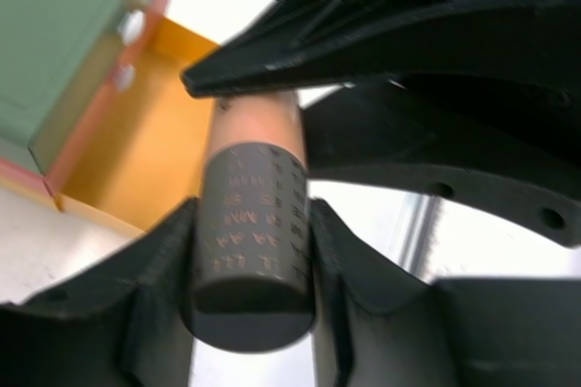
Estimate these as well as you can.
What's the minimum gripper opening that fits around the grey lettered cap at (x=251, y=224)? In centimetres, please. 2.7 cm.
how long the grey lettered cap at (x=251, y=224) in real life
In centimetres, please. 5.3 cm.
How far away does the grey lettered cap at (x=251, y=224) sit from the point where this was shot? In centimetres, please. 10.6 cm.
